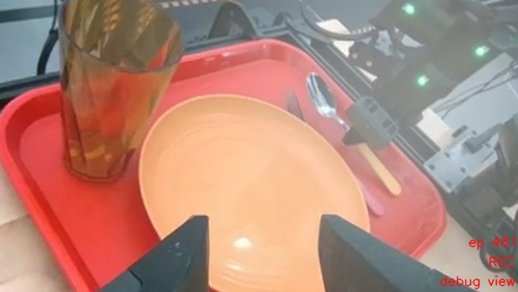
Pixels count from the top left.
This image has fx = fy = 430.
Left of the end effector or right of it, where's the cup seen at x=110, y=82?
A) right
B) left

B)

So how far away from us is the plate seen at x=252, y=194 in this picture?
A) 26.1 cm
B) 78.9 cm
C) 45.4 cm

C)

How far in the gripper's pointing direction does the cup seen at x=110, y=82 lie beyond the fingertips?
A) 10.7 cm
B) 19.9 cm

B)

